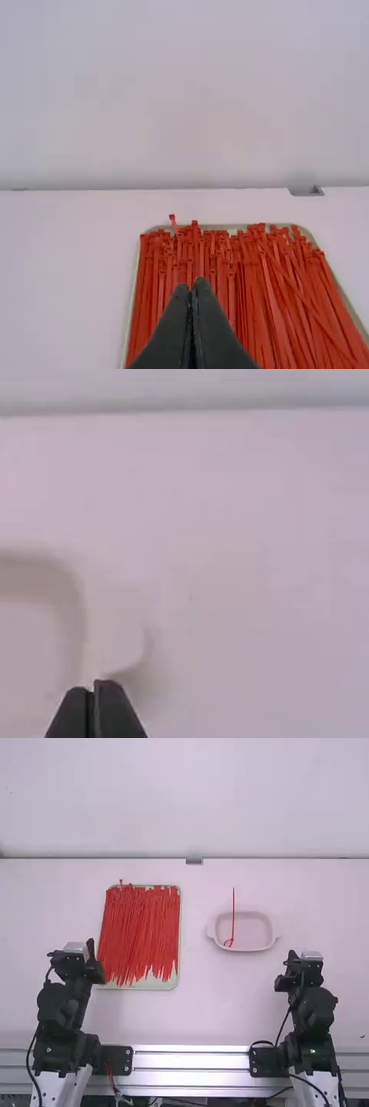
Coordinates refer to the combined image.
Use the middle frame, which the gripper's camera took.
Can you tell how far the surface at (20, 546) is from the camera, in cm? 31.8 cm
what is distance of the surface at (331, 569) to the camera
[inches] 15.2 in
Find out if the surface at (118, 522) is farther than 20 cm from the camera yep
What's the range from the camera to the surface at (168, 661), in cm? 31.1 cm
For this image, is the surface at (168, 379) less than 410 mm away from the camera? nope
